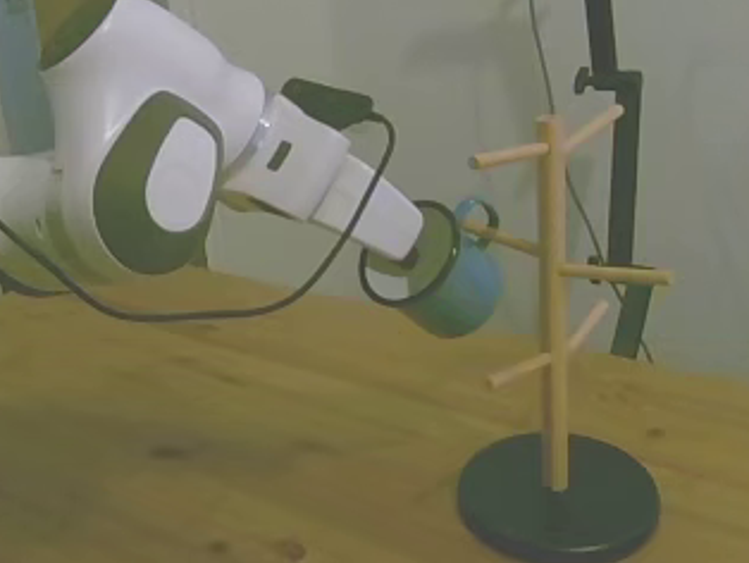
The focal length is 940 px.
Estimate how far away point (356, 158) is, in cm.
61.0
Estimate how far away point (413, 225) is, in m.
0.625
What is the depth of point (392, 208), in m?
0.614
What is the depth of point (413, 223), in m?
0.624
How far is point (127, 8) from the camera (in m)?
0.572
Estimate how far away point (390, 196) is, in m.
0.613
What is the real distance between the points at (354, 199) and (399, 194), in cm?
3.3
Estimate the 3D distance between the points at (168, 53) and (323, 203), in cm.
13.9
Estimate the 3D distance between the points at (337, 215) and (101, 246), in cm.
15.7
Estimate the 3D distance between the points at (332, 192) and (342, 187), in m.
0.007
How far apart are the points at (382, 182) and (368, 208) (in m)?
0.020
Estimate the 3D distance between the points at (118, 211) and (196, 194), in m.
0.052
